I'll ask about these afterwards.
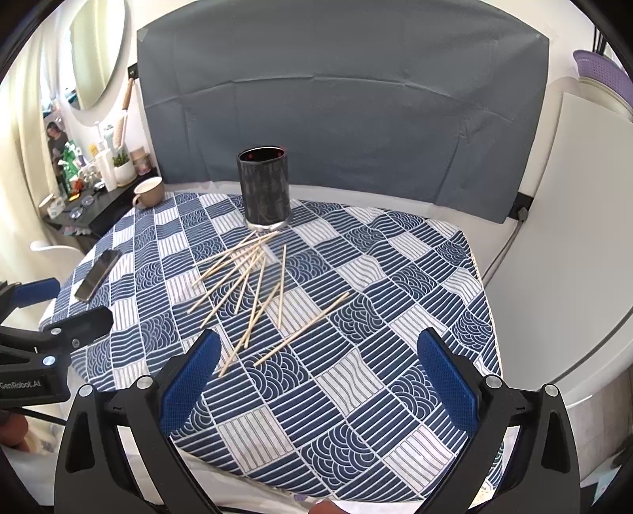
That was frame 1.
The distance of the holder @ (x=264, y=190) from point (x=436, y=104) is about 17.4 inches.
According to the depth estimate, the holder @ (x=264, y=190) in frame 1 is 18.2 inches from the camera.
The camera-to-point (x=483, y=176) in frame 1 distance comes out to 19.9 inches.
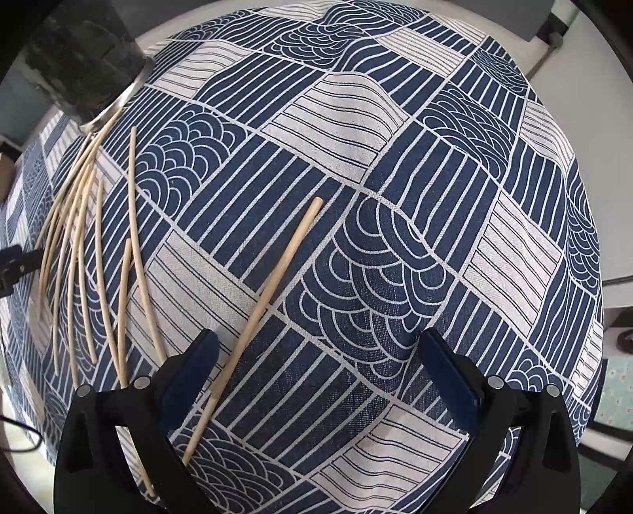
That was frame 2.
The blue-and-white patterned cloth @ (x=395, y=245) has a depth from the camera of 4.6 inches.
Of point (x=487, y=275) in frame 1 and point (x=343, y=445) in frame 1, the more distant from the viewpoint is point (x=487, y=275) in frame 1.
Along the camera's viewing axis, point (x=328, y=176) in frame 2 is 4.8 inches out.
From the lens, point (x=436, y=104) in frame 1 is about 16.7 inches away.
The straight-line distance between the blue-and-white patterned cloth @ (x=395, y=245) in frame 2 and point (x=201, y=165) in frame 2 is 4.7 inches.
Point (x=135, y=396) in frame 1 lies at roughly 2.2 inches from the camera.
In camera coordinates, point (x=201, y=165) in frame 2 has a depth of 5.0 inches.
